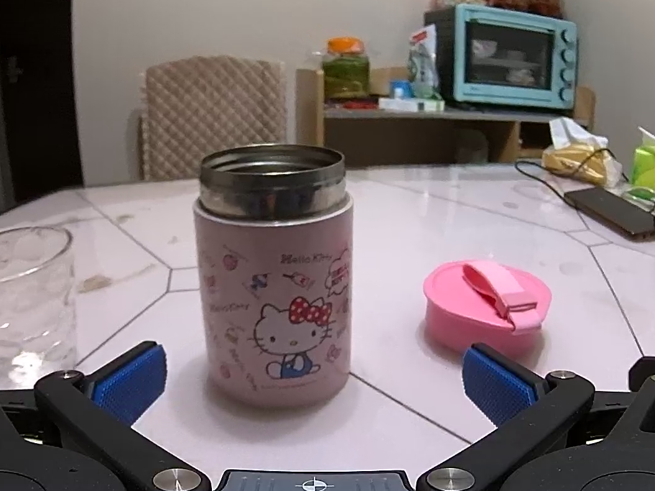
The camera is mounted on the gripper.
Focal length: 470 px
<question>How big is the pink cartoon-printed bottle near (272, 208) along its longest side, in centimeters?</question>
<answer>14.2 cm</answer>
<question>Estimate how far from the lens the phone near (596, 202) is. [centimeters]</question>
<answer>54.9 cm</answer>
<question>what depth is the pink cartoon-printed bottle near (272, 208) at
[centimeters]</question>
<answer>20.6 cm</answer>
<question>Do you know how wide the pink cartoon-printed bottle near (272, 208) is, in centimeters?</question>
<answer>7.6 cm</answer>
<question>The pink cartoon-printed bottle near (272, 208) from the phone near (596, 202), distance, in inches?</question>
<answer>21.1 in</answer>
